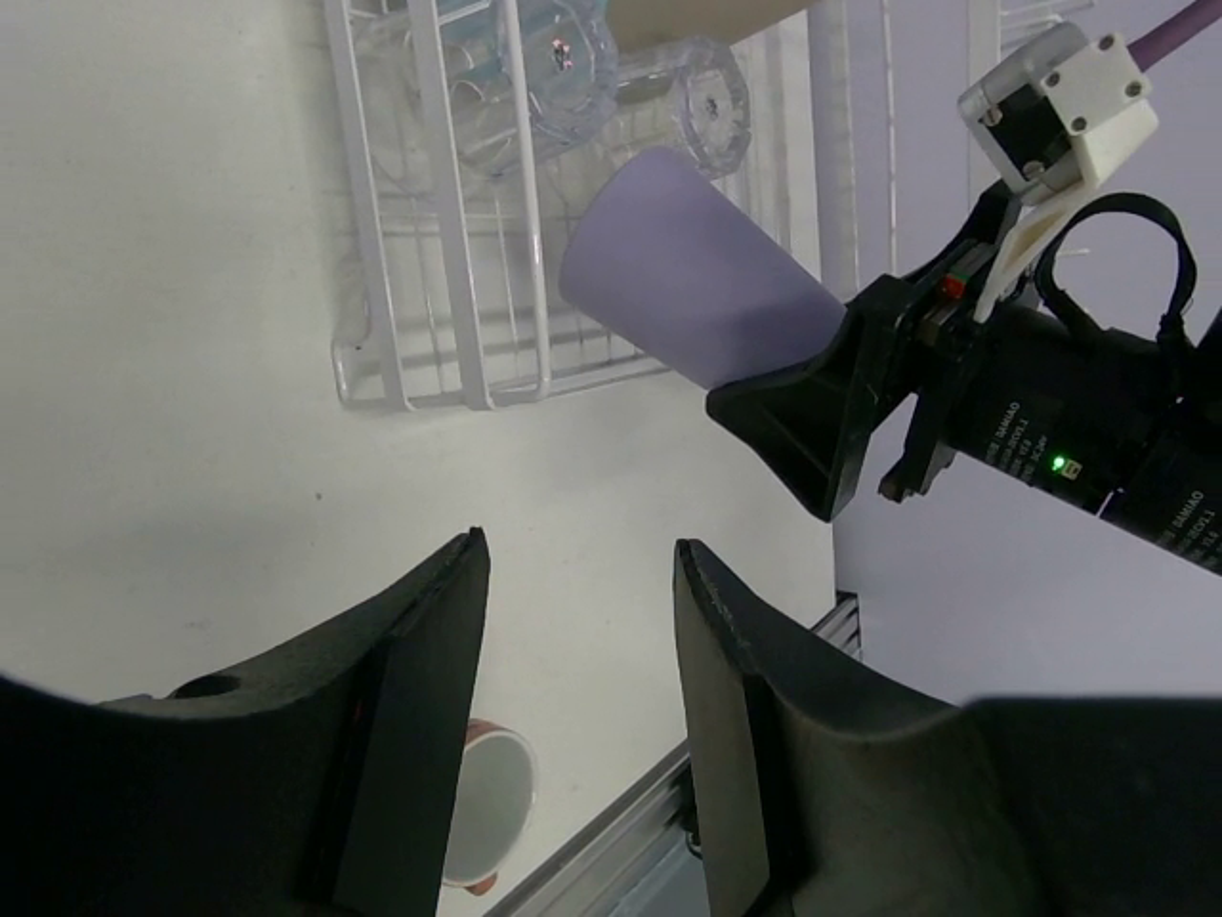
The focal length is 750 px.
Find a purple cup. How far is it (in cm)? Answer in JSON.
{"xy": [669, 266], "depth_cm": 32.1}
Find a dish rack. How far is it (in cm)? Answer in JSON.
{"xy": [422, 262], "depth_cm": 40.2}
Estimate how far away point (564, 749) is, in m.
0.51
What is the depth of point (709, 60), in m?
0.37
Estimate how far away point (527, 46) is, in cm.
29.6
